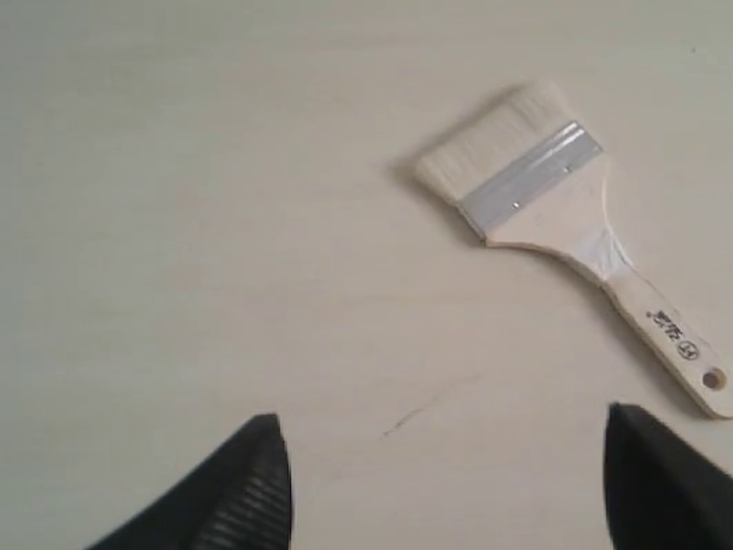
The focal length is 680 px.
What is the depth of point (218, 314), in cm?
40.9
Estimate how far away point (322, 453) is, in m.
0.382
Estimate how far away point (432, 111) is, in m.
0.446
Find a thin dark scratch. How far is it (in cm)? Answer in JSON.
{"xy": [421, 409], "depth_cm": 38.8}
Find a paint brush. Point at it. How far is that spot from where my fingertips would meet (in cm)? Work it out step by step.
Where the fingertips would meet: pixel (448, 458), depth ≈ 12.0 cm
Paint brush: pixel (566, 225), depth ≈ 41.3 cm
Ahead = object depth - fingertip depth = 41.3 - 12.0 = 29.3 cm
Right of the fingertips ≈ 7.6 cm
Down from the fingertips ≈ -6.3 cm
Distance = sqrt(ahead^2 + right^2 + down^2) = sqrt(29.3^2 + 7.6^2 + (-6.3)^2) = 30.9 cm
